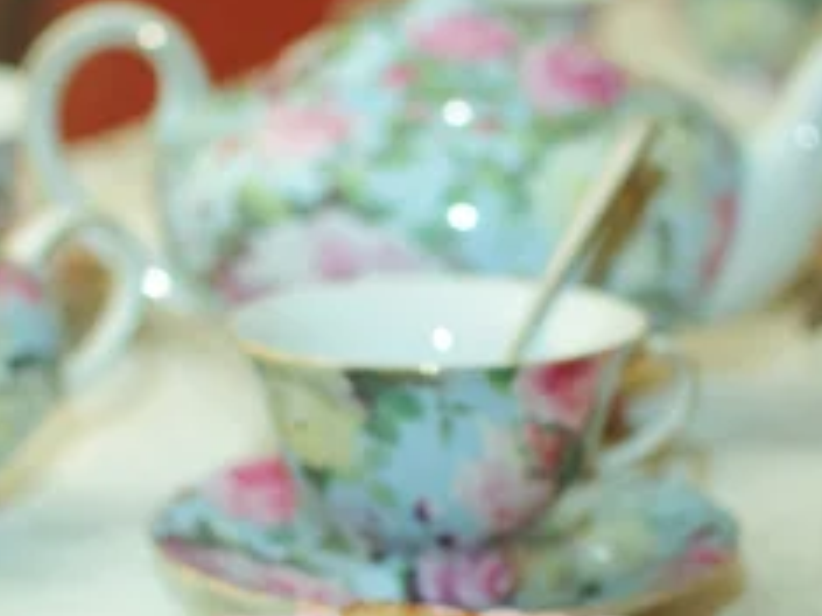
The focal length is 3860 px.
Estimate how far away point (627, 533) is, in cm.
103.3
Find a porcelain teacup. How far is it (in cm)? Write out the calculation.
Location: (445, 404)
Edge pixels: (264, 397), (690, 407)
Size in the image = √((690 − 264)² + (407 − 397)²) = 426 px
Real size ≈ 11.2 cm
Depth = focal length × real size / size in the image = 3860 × 11.2 / 426 = 101.5 cm
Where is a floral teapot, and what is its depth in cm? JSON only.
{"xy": [459, 145], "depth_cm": 116.7}
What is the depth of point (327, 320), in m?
1.066
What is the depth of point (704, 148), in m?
1.193
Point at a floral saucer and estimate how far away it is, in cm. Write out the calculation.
Location: (536, 568)
Edge pixels: (159, 547), (732, 547)
Size in the image = 732 − 159 = 573 px
Real size ≈ 15.3 cm
Depth = focal length × real size / size in the image = 3860 × 15.3 / 573 = 103.1 cm
